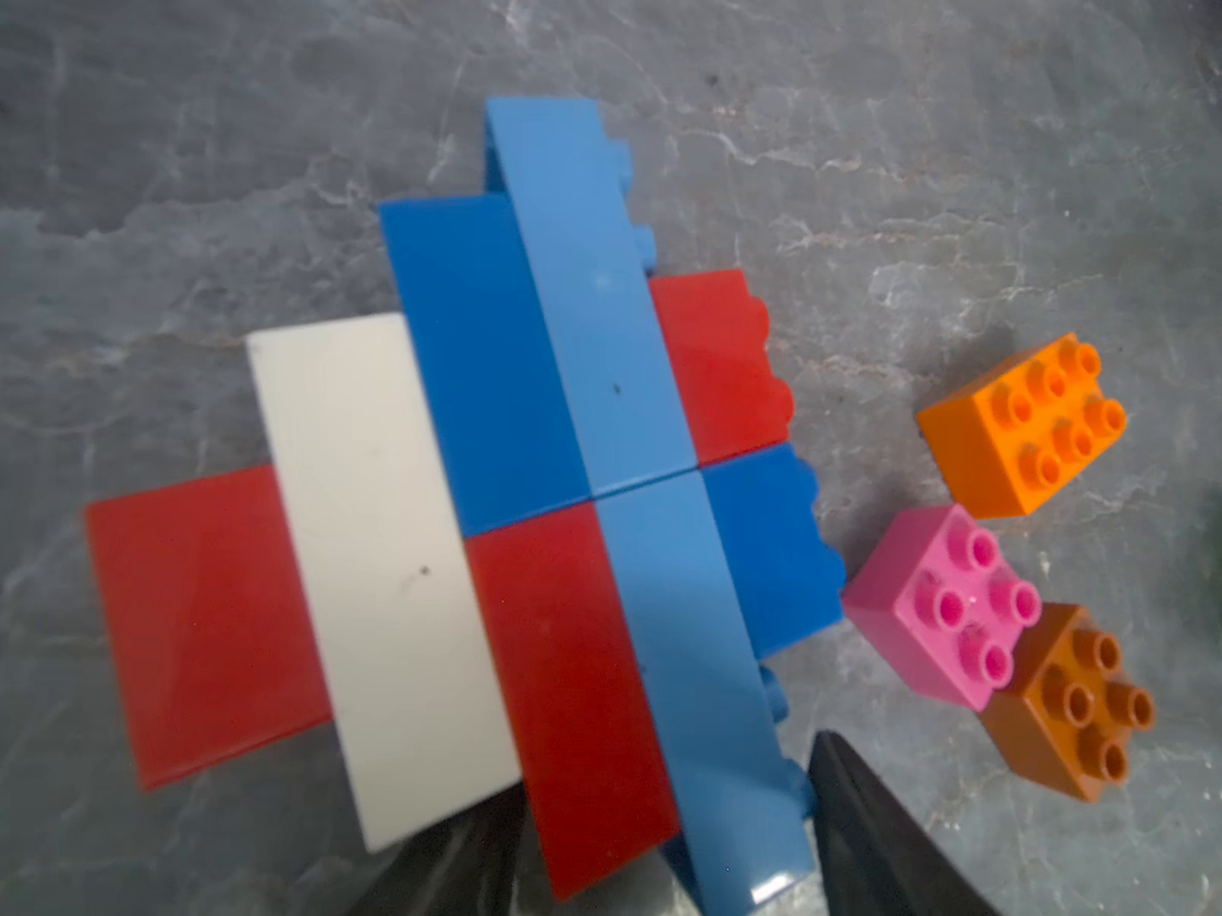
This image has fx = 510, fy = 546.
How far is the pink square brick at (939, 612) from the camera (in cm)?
11.5
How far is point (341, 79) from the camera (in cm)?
10.6
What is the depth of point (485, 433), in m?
0.07
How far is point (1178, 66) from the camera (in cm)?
23.1
